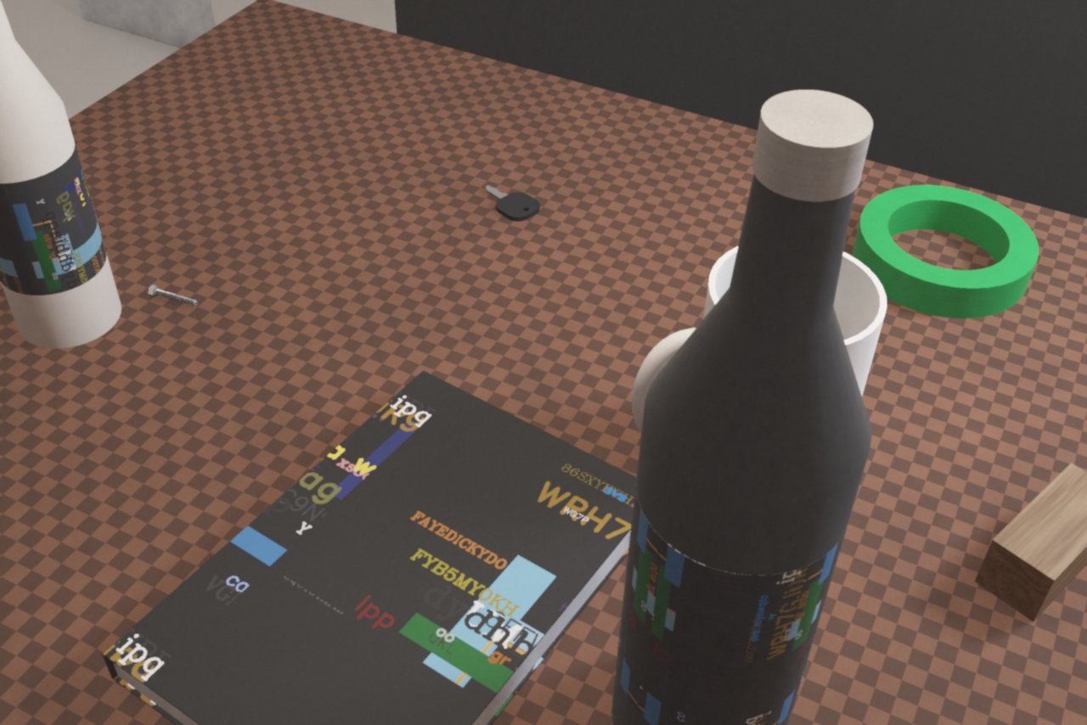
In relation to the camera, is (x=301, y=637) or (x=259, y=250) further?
(x=259, y=250)

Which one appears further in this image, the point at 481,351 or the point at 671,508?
the point at 481,351

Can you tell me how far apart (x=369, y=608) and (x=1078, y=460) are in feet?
1.276

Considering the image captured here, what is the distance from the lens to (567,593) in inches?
21.46

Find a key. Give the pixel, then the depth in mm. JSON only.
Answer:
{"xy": [515, 205], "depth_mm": 804}

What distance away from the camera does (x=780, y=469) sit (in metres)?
0.365

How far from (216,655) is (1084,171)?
0.846 metres

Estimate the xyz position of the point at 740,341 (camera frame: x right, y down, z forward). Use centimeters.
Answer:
(5.9, -0.6, 35.7)

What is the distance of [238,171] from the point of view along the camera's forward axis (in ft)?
2.736

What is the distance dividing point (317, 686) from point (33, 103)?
0.332 metres

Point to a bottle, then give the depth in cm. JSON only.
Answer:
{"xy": [751, 449], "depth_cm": 36.4}

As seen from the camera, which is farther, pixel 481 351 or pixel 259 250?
pixel 259 250

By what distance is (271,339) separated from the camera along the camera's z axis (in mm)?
702

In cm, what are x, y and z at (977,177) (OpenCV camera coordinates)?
(39.3, -16.8, 107.1)

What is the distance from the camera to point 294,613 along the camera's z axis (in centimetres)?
53.4

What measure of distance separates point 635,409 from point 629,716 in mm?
157

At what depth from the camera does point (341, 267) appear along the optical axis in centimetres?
75.4

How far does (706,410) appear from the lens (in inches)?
14.48

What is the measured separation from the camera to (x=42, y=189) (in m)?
0.626
